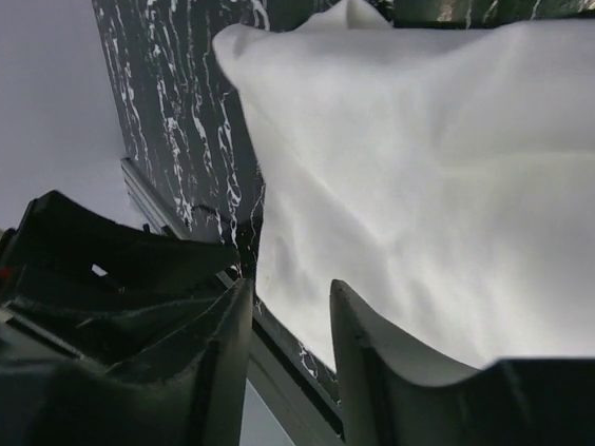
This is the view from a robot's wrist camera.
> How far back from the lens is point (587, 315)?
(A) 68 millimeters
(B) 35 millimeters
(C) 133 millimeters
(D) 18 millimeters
C
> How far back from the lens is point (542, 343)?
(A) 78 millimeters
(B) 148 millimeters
B
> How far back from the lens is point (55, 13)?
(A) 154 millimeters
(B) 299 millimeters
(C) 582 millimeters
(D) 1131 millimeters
C
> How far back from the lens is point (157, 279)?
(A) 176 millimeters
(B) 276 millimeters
B
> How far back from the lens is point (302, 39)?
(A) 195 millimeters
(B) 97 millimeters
A
